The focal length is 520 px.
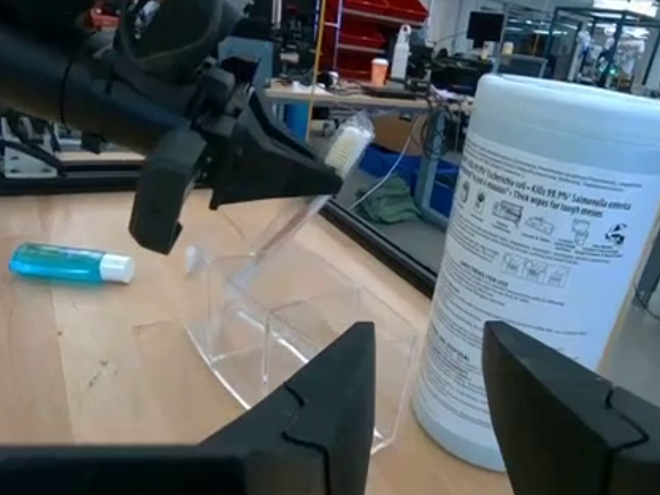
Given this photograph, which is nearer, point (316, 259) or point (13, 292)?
point (13, 292)

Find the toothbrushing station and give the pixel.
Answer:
(272, 338)

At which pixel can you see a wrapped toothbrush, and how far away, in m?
(284, 218), 0.380 m

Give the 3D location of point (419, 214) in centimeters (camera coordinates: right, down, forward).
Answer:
(56.3, -20.1, 315.8)

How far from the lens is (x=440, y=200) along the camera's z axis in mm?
3151

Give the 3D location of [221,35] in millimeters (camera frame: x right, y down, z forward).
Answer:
(-55, -108, 268)

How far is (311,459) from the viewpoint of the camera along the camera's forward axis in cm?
5.4

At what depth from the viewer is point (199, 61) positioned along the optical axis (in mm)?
274

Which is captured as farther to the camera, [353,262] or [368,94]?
[368,94]

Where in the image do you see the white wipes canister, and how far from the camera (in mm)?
(551, 267), 236 mm

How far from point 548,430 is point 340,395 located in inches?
1.20

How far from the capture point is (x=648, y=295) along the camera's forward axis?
2.492 meters

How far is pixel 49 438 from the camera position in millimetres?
287

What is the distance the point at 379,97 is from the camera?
252.4 cm

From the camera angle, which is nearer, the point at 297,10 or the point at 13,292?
the point at 13,292

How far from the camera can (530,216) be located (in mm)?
232

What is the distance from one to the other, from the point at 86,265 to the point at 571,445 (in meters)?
0.439

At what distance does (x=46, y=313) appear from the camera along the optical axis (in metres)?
0.397

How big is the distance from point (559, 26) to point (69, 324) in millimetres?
5180

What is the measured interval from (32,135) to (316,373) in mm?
665

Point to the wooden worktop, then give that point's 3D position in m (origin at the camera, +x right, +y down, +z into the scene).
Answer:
[11,360], at (-0.201, 0.072, 0.343)
